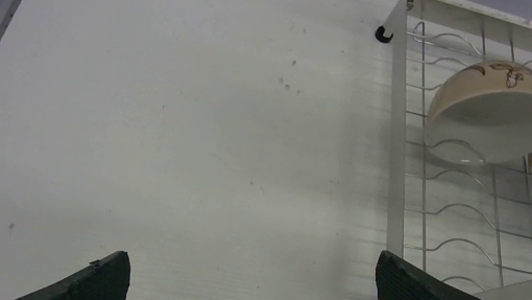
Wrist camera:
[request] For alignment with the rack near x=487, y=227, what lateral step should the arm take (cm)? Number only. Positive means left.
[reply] -22.8
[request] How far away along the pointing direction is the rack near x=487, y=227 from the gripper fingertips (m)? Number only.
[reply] 0.177
